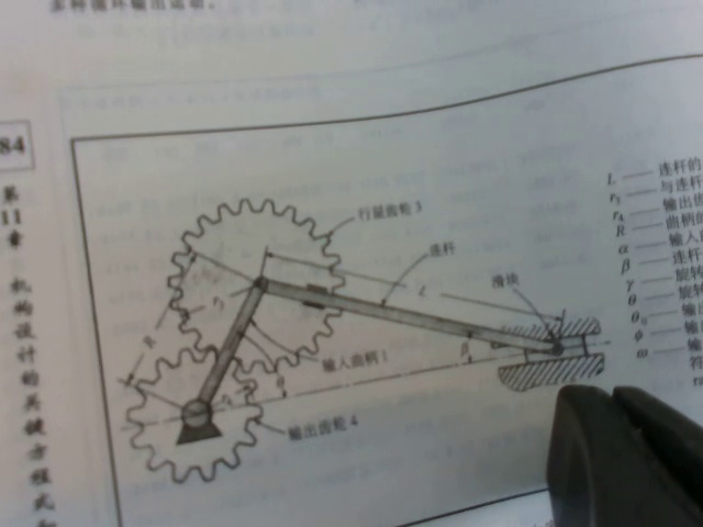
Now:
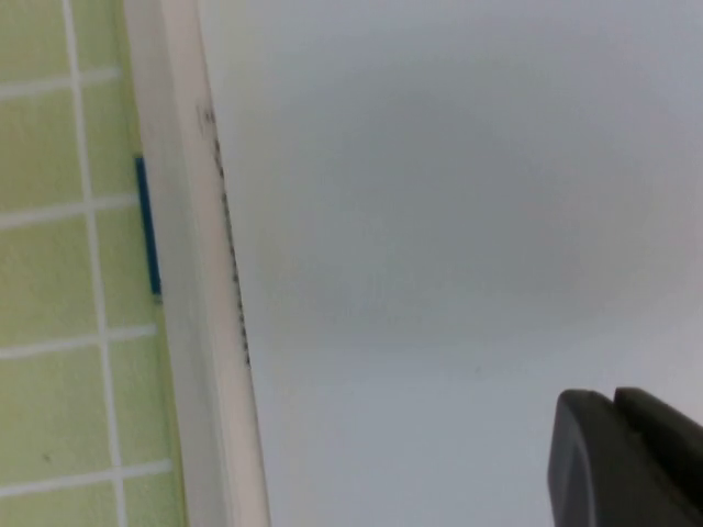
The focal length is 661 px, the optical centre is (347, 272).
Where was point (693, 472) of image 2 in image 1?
on the gripper
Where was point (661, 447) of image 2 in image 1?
on the gripper
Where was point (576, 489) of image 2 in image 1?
on the gripper
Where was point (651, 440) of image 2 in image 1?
on the gripper
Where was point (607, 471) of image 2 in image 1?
on the gripper
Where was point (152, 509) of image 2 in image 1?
out of view
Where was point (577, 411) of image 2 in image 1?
on the gripper
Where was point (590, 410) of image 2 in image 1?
on the gripper
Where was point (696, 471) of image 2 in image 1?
on the gripper
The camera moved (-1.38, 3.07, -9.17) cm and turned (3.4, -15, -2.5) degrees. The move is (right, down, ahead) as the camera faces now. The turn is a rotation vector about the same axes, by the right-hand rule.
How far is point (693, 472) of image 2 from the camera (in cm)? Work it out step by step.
In image 1: it moves with the camera, so can't triangulate
Depth by eye ≈ 8.5 cm
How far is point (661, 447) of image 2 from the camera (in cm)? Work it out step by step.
In image 1: it moves with the camera, so can't triangulate
Depth by eye ≈ 9.1 cm
